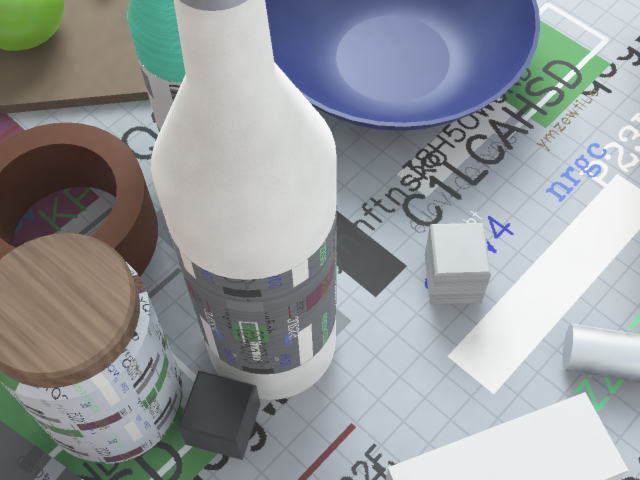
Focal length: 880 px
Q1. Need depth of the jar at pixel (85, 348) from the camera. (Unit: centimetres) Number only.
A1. 38.2

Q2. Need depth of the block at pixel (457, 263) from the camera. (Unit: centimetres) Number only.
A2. 50.1

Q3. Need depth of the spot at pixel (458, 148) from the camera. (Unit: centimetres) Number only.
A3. 58.9

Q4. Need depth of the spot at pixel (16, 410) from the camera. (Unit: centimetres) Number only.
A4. 50.2

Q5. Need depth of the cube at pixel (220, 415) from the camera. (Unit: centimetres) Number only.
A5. 46.5

